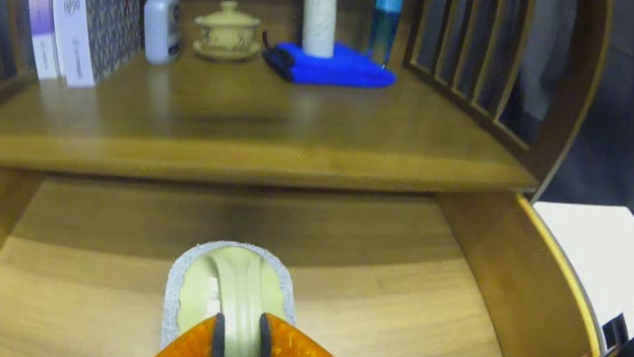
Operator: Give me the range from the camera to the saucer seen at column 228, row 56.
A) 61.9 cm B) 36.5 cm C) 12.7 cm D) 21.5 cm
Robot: B
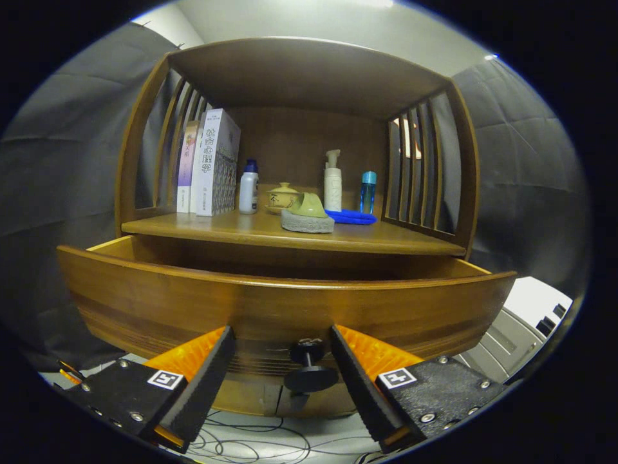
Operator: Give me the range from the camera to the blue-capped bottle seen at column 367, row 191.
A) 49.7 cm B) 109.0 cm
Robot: A
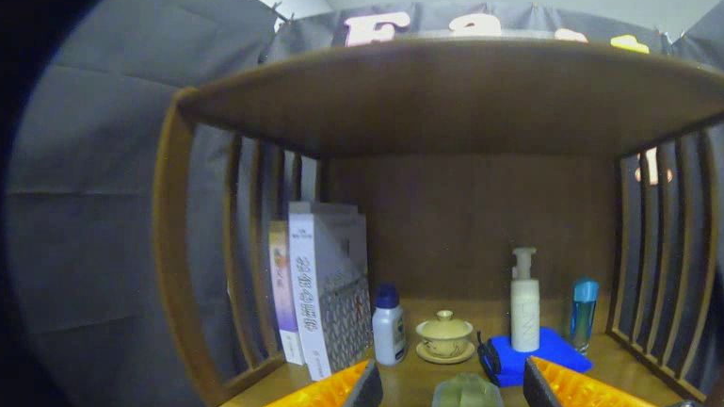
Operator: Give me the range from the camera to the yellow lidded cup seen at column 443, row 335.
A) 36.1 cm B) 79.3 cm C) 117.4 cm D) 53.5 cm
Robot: A
